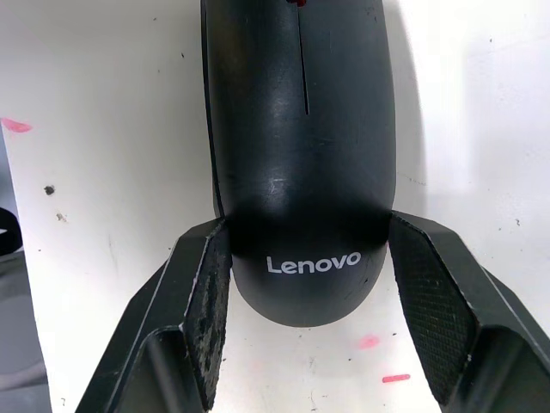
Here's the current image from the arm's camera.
**In terms of distance from the camera, does the surface at (198, 377) exceed the point at (301, 129)? Return a boolean.**
false

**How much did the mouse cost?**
I can't tell the mouse's price from this photo.

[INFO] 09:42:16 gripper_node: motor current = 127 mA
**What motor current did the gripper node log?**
The gripper node logged a motor current of 127 mA.

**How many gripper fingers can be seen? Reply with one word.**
Two

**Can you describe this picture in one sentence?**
A black Lenovo computer mouse lies on a marked white surface between the two dark fingers of a gripper.

